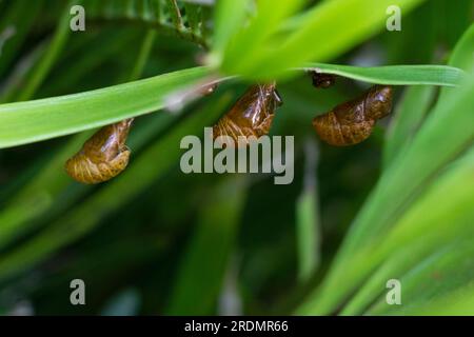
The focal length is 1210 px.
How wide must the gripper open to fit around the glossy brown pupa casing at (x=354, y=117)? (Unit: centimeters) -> 0.9
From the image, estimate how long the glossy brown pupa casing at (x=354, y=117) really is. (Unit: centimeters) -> 1.9
